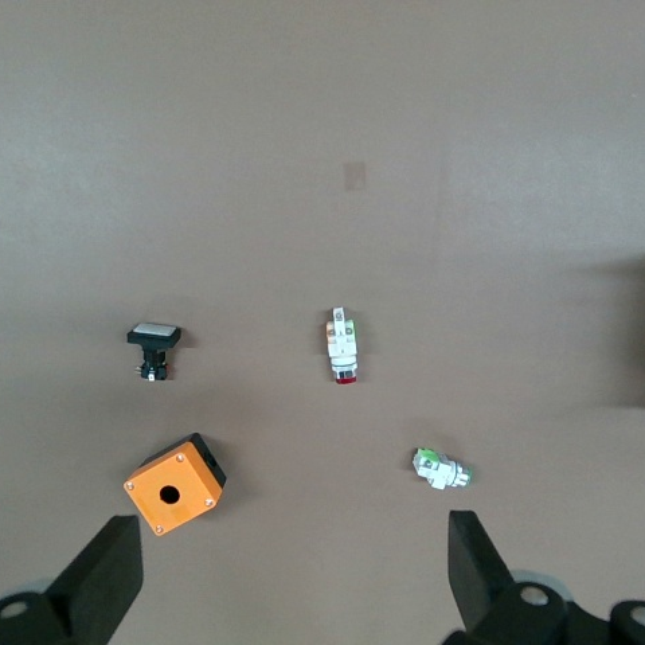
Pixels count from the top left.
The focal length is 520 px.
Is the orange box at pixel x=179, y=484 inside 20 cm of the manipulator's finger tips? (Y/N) N.
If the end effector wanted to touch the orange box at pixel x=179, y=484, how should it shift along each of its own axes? Left 15.2 cm; down 13.8 cm; forward 38.0 cm.
